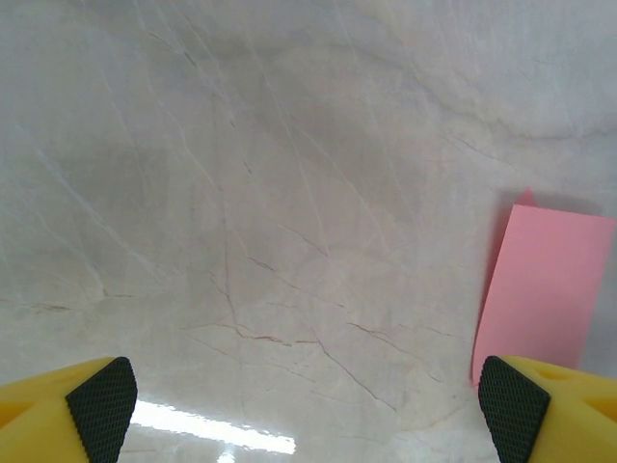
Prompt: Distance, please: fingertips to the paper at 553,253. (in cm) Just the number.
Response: 19.2

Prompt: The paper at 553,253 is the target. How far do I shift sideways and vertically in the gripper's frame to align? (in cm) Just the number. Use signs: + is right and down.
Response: (14.5, 3.3)

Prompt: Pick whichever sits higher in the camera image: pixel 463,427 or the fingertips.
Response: the fingertips

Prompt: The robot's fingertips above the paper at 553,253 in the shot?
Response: no

